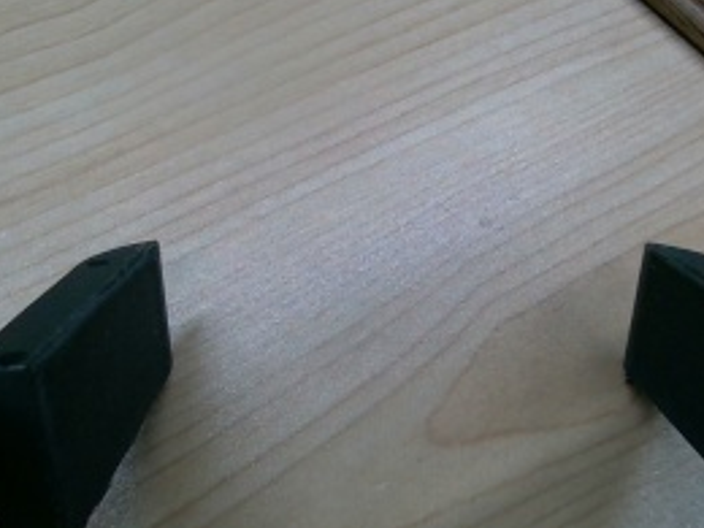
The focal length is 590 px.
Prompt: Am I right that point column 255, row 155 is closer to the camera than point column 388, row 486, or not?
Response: no

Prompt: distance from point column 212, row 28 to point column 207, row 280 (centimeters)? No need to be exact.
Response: 7cm

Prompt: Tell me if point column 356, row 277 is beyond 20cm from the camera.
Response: no

